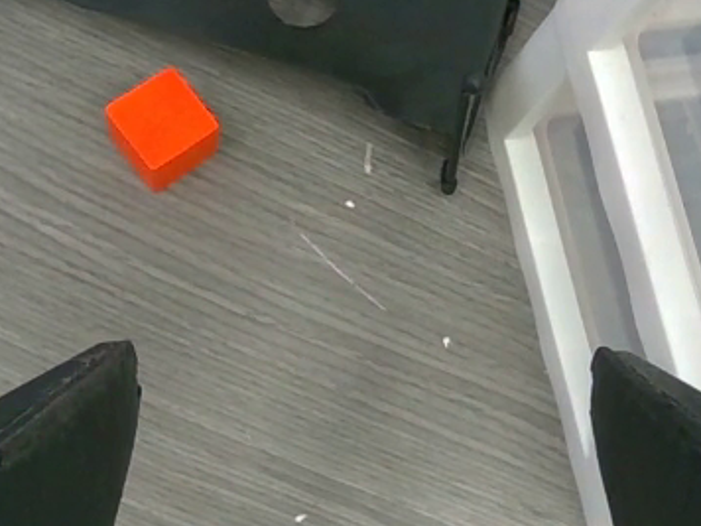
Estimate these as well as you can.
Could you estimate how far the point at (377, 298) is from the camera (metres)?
0.279 m or so.
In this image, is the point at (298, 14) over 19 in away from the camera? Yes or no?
no
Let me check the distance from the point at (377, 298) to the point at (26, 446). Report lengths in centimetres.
roughly 18.2 cm
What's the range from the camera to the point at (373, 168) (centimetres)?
28.9 cm from the camera.
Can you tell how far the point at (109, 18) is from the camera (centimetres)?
Close to 28.5 cm.
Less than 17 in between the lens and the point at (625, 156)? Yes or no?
yes
